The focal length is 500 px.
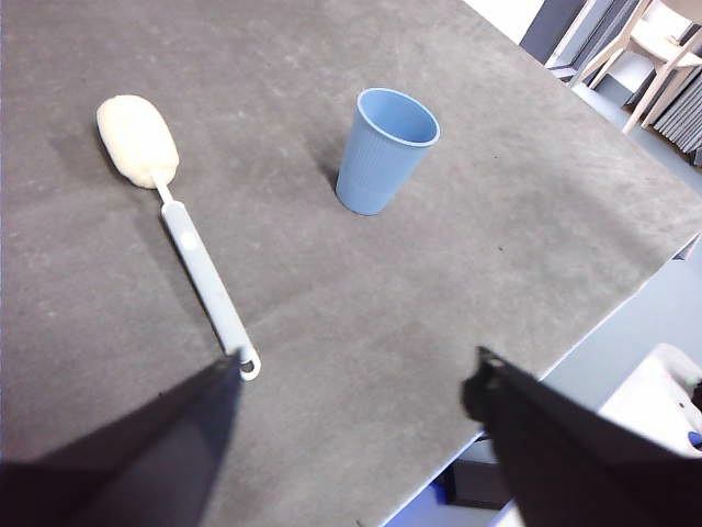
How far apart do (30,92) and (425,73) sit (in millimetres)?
542

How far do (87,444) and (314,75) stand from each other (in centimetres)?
65.0

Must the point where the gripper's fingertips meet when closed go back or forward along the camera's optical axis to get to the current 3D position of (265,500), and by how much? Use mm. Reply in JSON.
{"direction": "forward", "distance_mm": 187}

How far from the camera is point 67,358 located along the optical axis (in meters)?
0.33

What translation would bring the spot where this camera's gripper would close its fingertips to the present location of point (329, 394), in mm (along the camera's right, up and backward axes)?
(-23, -72, -246)

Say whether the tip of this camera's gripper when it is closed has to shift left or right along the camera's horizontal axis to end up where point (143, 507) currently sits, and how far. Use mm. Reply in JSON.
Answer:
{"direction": "left", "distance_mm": 36}

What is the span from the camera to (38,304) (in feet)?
1.14

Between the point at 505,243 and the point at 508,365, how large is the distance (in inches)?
18.93

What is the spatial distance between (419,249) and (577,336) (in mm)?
187

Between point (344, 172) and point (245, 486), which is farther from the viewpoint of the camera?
point (344, 172)

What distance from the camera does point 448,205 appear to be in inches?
23.09

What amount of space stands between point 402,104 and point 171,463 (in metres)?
0.44

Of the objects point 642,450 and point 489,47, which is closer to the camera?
point 642,450

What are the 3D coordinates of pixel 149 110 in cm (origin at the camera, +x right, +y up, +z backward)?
(-18.3, 13.5, -43.7)

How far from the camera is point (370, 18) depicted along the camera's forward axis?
852mm

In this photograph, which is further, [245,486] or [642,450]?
[245,486]

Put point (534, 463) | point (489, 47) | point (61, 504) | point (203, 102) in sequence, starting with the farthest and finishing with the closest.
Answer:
point (489, 47)
point (203, 102)
point (534, 463)
point (61, 504)

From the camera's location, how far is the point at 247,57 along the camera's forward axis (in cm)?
64.1

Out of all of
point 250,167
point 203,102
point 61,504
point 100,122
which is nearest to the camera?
point 61,504

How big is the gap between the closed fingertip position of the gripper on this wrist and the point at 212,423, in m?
0.04

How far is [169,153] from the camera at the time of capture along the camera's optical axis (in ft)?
1.41

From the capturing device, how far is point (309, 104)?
622 mm

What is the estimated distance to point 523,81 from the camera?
90.6 centimetres

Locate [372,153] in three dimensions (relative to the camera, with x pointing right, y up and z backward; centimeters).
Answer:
(1.2, 10.0, -44.9)

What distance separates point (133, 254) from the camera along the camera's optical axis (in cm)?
40.0

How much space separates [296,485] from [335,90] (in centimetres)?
50.4

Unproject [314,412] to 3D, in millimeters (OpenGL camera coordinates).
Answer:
(-33, -109, -367)
